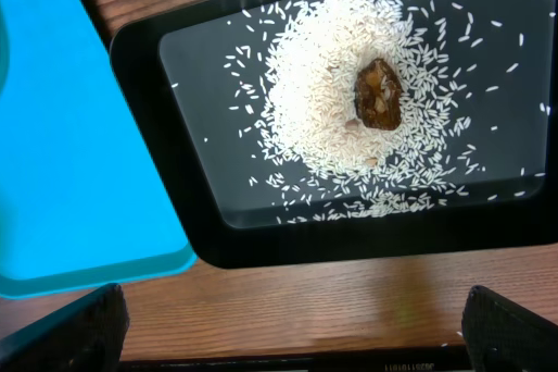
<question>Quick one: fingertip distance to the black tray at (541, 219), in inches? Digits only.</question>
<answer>8.8</answer>
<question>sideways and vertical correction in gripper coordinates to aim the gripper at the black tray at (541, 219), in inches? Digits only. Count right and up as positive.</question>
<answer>6.7, -2.2</answer>
